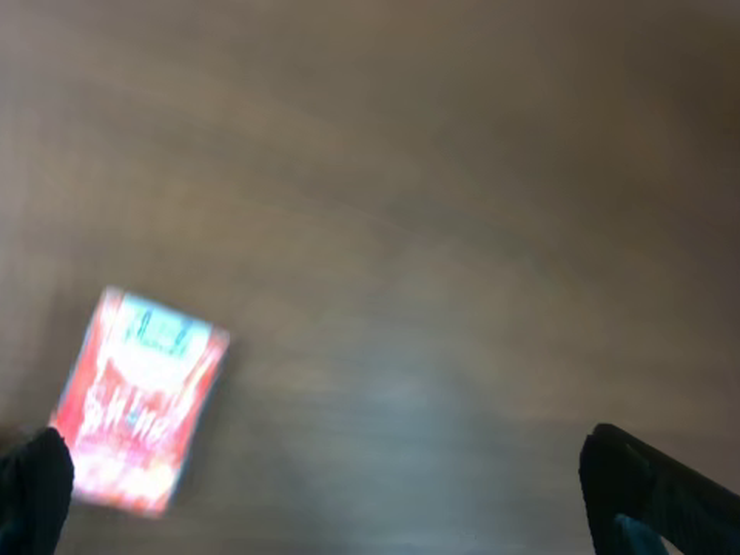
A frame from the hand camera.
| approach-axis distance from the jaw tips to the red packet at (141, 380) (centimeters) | 9 |
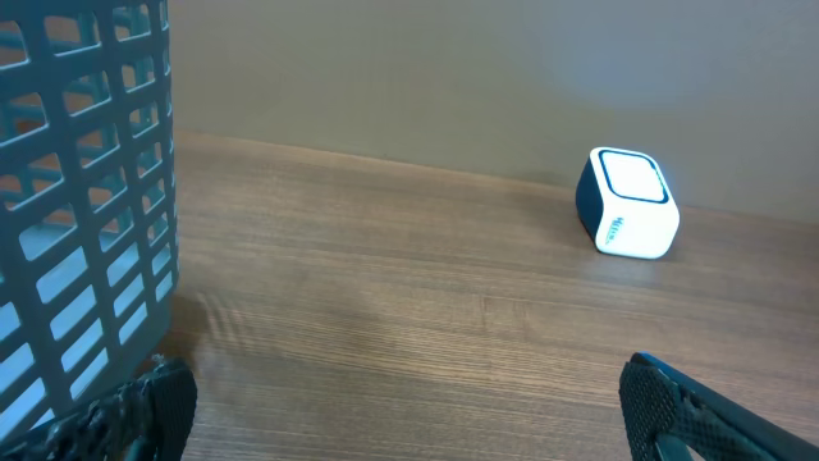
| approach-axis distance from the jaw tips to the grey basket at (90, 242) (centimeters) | 10 |
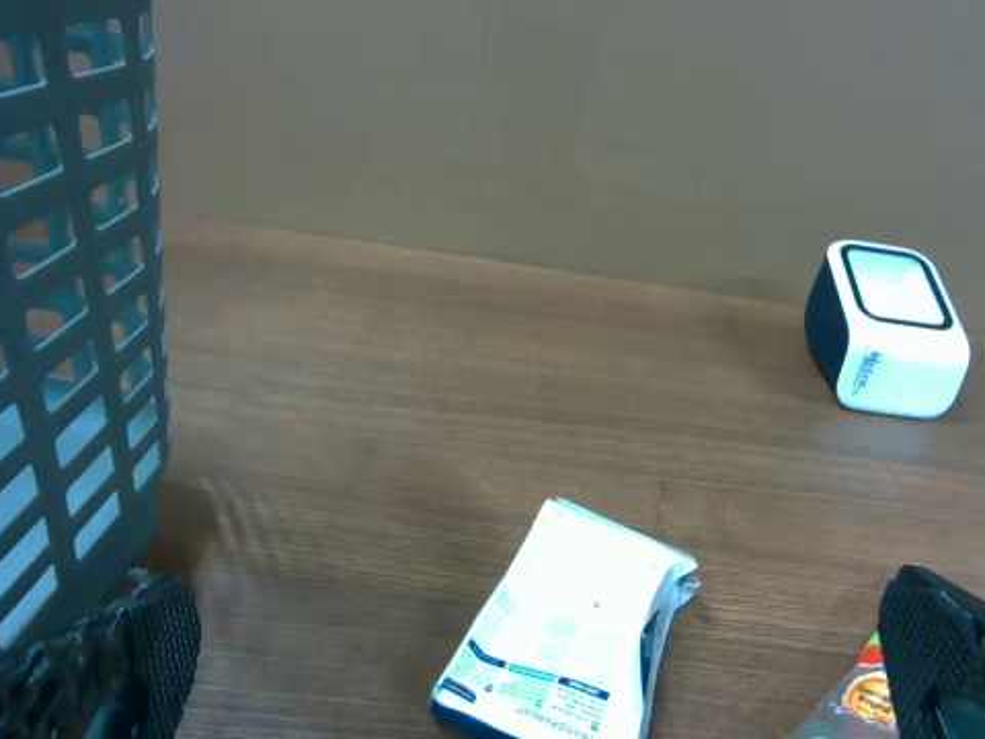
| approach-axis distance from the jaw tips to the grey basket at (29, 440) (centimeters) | 9 |
